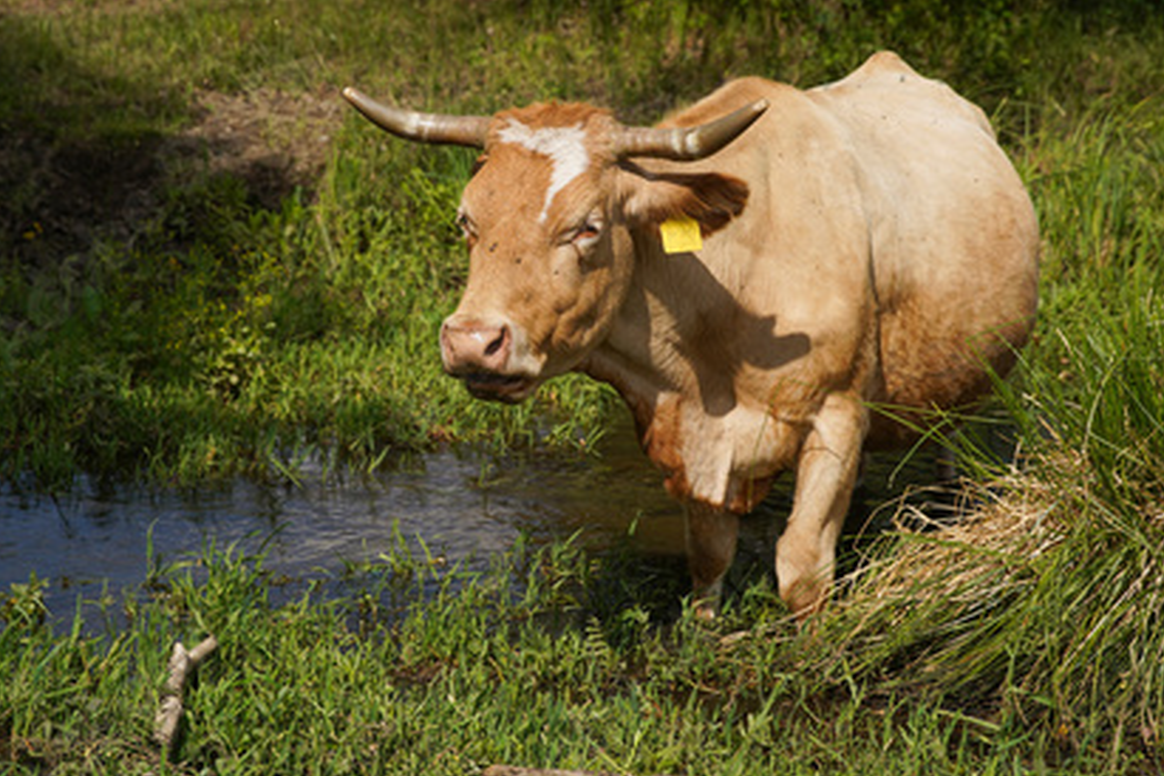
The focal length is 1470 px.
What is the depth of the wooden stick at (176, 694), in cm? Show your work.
Edge pixels: (214, 636), (162, 752)
Physical size ≈ 33.8 cm
Size in pixels = √((214 − 162)² + (752 − 636)²) = 127 px
Distance from the camera = focal length × physical size / size in pixels = 1470 × 33.8 / 127 = 391.2 cm
